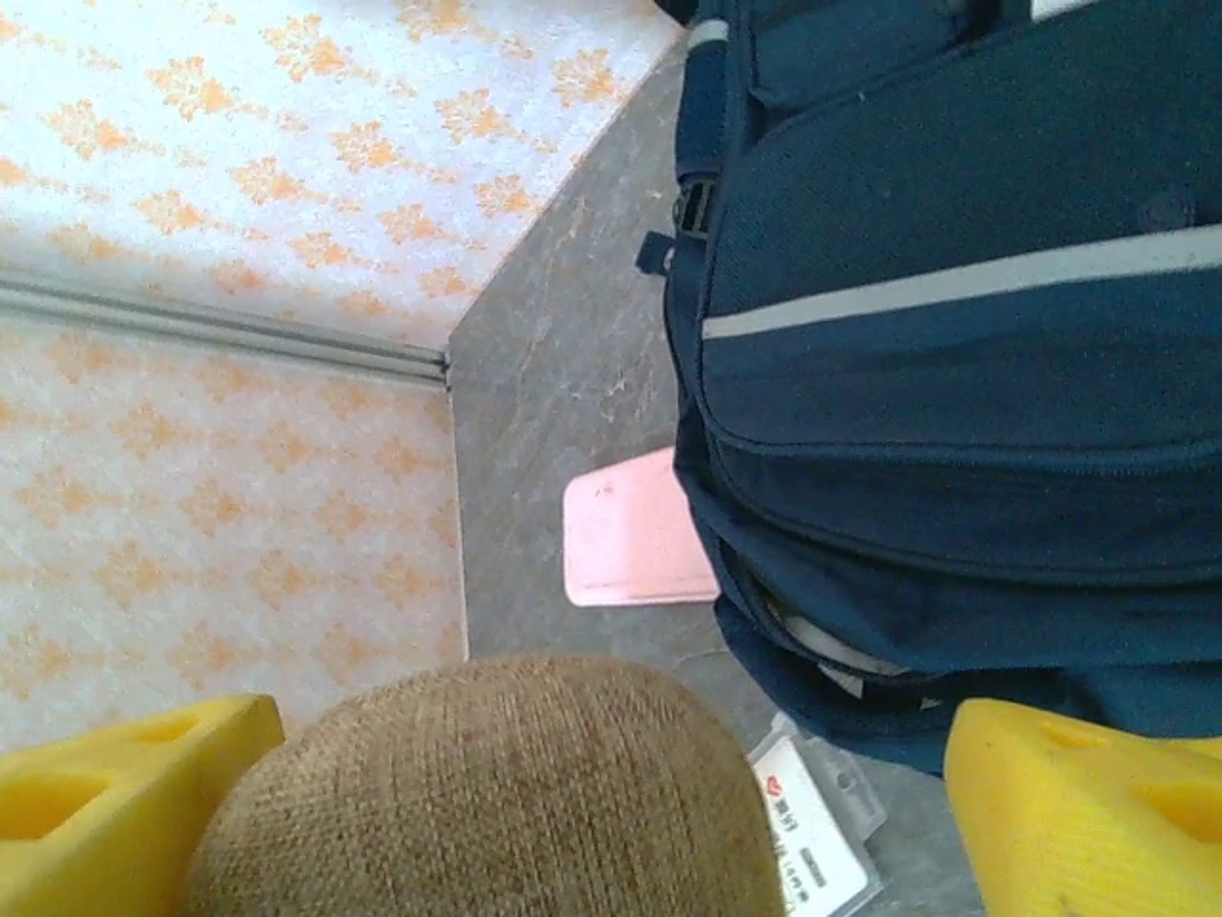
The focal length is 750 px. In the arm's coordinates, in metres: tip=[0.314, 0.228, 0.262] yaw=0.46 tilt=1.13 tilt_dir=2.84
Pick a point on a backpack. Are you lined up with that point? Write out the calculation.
Backpack: at (955, 287)
Spot straight below the gripper: (1201, 675)
Offset right in the picture ≈ -0.042 m
Offset up in the picture ≈ 0.117 m
Picture right, in the arm's axes = (cos(yaw), sin(yaw)) = (cos(0.46), sin(0.46)) = (0.896, 0.444)
Picture up, in the arm's axes = (-sin(yaw), cos(yaw)) = (-0.444, 0.896)
Move = offset right × picture right + offset up × picture up = -0.042 × (0.896, 0.444) + 0.117 × (-0.444, 0.896) = (-0.090, 0.086) m
Target = tip + move = (0.314, 0.228) + (-0.090, 0.086) = (0.224, 0.314) m
Length of the move = √((-0.090)² + 0.086²) = 0.124 m
Lined up (within 0.02 m)? 0.124 ≥ 0.02, so no
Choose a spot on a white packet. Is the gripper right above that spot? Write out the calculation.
White packet: at (812, 830)
Spot straight below the gripper: (1201, 675)
Offset right in the picture ≈ -0.194 m
Offset up in the picture ≈ -0.085 m
Picture right, in the arm's axes = (cos(yaw), sin(yaw)) = (cos(0.46), sin(0.46)) = (0.896, 0.444)
Picture up, in the arm's axes = (-sin(yaw), cos(yaw)) = (-0.444, 0.896)
Move = offset right × picture right + offset up × picture up = -0.194 × (0.896, 0.444) + (-0.085) × (-0.444, 0.896) = (-0.136, -0.162) m
Target = tip + move = (0.314, 0.228) + (-0.136, -0.162) = (0.178, 0.066) m
Length of the move = √((-0.136)² + (-0.162)²) = 0.212 m
Lined up (within 0.02 m)? 0.212 ≥ 0.02, so no
